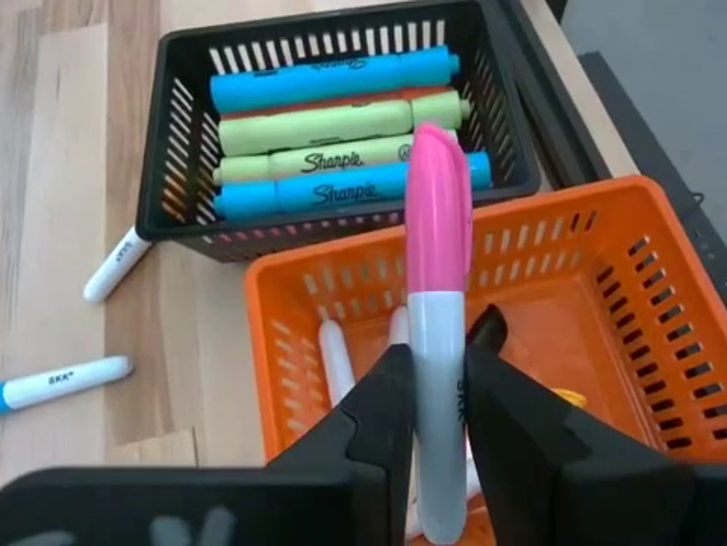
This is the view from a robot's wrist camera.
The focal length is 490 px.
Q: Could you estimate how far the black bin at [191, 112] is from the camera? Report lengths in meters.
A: 0.237 m
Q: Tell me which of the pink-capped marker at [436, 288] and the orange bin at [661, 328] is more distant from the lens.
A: the orange bin
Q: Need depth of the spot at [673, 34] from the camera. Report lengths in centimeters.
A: 135.1 cm
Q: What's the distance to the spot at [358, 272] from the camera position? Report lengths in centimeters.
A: 18.9 cm
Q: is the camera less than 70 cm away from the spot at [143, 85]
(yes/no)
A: yes
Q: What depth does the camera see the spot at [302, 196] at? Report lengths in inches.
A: 8.3 in
